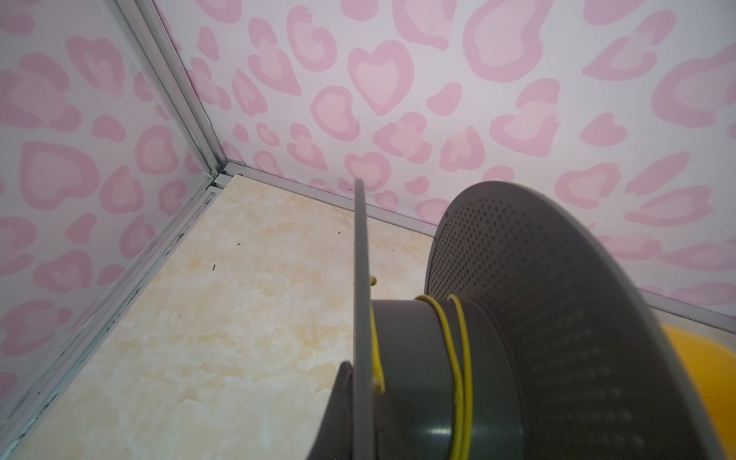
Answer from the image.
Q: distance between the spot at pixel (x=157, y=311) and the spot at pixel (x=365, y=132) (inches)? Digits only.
13.5
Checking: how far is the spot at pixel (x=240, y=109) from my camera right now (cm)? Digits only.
38.7
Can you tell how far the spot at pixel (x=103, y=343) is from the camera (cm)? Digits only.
30.6
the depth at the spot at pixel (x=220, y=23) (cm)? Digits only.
29.9
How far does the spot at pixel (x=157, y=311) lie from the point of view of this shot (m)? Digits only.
0.327
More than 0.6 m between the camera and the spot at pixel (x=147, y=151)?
no
